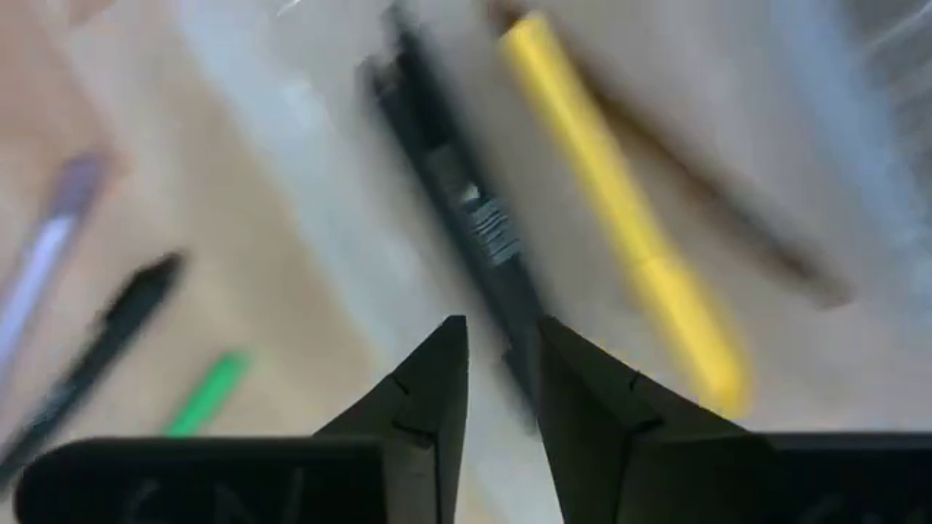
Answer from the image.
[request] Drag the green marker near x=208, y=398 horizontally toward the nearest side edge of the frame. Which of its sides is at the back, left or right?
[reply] right
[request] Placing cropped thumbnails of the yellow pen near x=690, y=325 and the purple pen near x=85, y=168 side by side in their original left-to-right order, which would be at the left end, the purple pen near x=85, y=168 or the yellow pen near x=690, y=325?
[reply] the purple pen
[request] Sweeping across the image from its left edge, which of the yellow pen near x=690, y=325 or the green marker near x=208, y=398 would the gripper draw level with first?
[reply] the green marker
